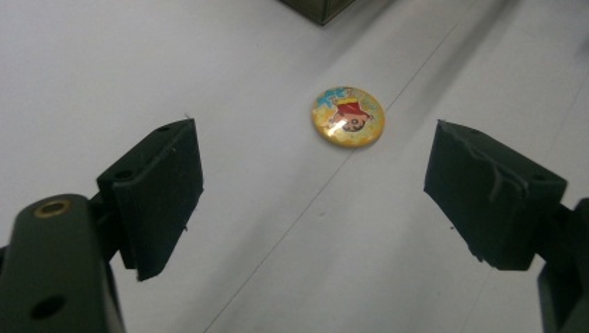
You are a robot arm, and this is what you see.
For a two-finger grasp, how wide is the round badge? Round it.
roughly 0.04 m

